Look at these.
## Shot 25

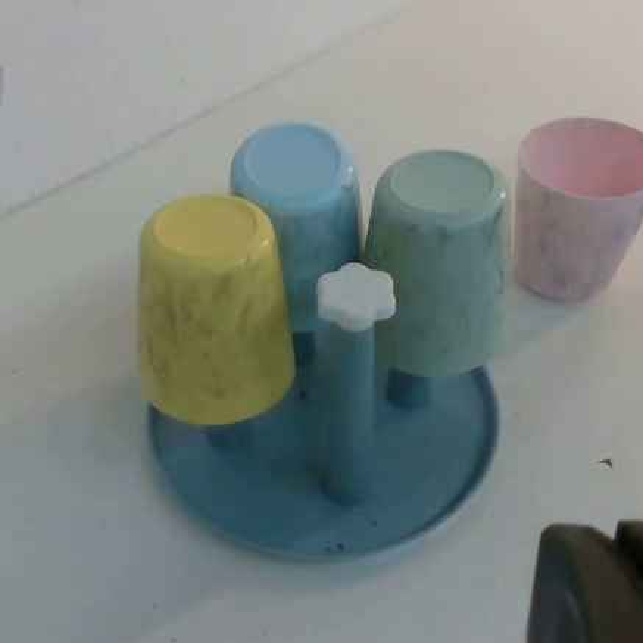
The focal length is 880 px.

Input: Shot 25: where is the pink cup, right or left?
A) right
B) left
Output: A
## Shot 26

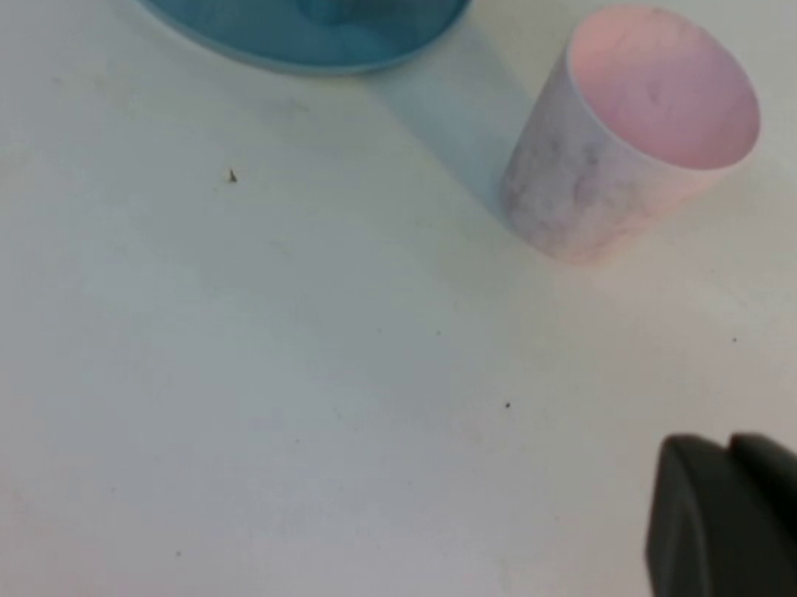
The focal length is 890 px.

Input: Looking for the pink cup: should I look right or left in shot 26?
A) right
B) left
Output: A
